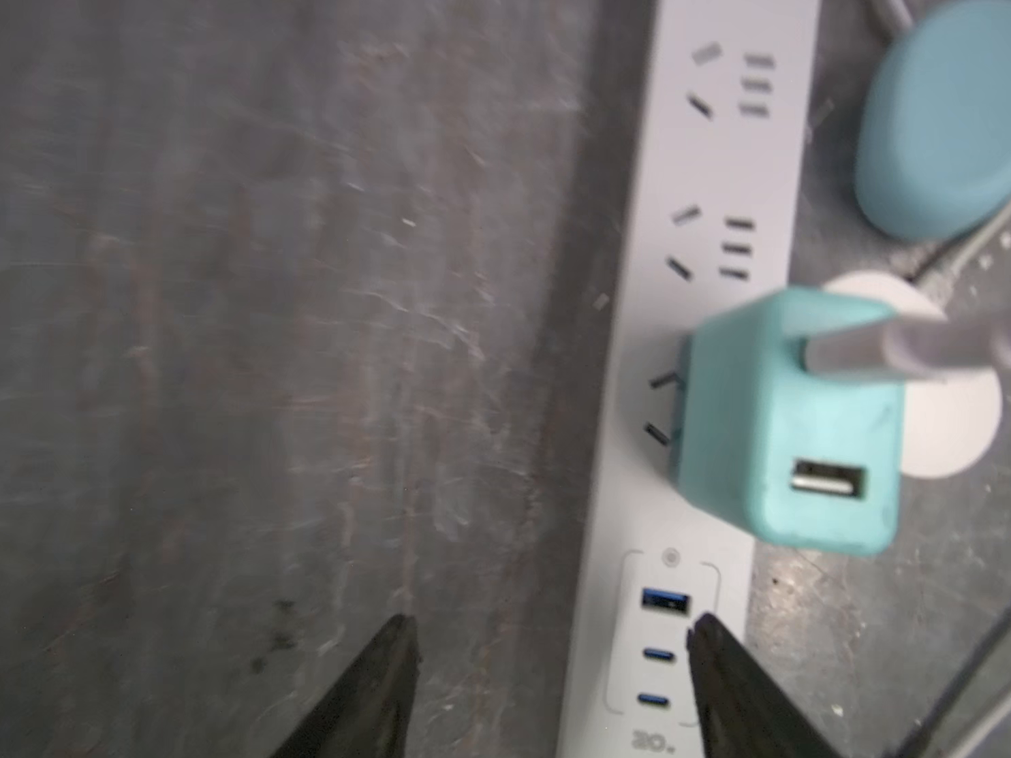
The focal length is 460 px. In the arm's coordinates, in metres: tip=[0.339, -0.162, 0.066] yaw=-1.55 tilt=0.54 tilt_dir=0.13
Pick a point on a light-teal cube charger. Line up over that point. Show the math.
Light-teal cube charger: pixel (784, 440)
Spot straight below the gripper: (563, 542)
Error right in the image ≈ 0.040 m
Error up in the image ≈ 0.037 m
Image right, in the arm's axes = (cos(yaw), sin(yaw)) = (cos(-1.55), sin(-1.55)) = (0.021, -1.000)
Image up, in the arm's axes = (-sin(yaw), cos(yaw)) = (1.000, 0.021)
Move = error right * image right + error up * image up = 0.040 * (0.021, -1.000) + 0.037 * (1.000, 0.021) = (0.038, -0.039) m
New position = tip + move = (0.339, -0.162) + (0.038, -0.039) = (0.377, -0.201) m
Length of the move = sqrt(0.038^2 + (-0.039)^2) = 0.054 m
Lined up before moving (within 0.02 m)? 0.054 >= 0.02, so no
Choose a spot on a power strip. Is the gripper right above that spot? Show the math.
Power strip: pixel (712, 218)
Spot straight below the gripper: (563, 542)
Error right in the image ≈ 0.042 m
Error up in the image ≈ 0.089 m
Image right, in the arm's axes = (cos(yaw), sin(yaw)) = (cos(-1.55), sin(-1.55)) = (0.021, -1.000)
Image up, in the arm's axes = (-sin(yaw), cos(yaw)) = (1.000, 0.021)
Move = error right * image right + error up * image up = 0.042 * (0.021, -1.000) + 0.089 * (1.000, 0.021) = (0.090, -0.040) m
New position = tip + move = (0.339, -0.162) + (0.090, -0.040) = (0.429, -0.202) m
Length of the move = sqrt(0.090^2 + (-0.040)^2) = 0.098 m
Lined up (within 0.02 m)? 0.098 >= 0.02, so no
